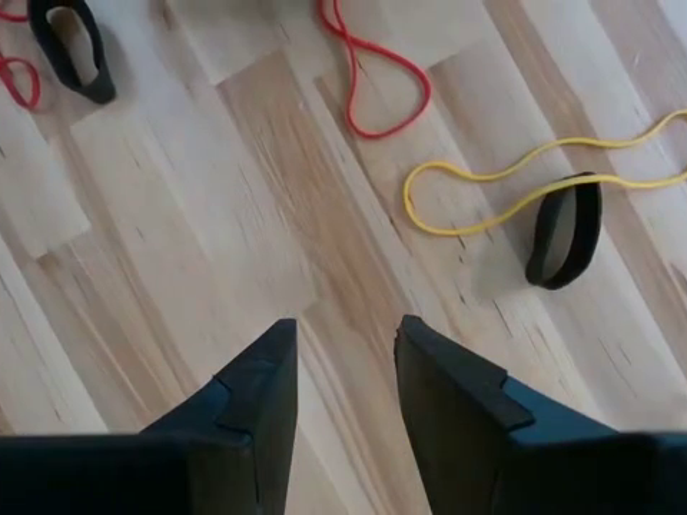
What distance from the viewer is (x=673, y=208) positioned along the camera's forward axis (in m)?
0.236

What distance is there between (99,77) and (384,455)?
228 mm

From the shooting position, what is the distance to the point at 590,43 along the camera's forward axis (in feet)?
0.759

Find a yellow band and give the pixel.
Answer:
(557,170)

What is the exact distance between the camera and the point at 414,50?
0.748ft

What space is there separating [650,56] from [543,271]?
11.7 centimetres

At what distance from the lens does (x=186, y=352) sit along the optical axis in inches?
8.94

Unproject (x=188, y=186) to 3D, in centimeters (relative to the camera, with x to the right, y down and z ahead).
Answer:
(-7.7, -3.5, 22.5)

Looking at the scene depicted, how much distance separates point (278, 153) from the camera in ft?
0.743

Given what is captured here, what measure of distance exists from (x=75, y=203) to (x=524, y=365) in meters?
0.238

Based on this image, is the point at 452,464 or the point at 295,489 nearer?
the point at 452,464

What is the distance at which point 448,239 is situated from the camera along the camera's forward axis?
23.2cm

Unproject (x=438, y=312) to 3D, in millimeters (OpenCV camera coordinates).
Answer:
(46, 27, 232)

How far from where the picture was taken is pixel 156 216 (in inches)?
8.83

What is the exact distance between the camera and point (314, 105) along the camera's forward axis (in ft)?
0.743

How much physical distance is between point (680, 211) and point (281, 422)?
24.2 cm
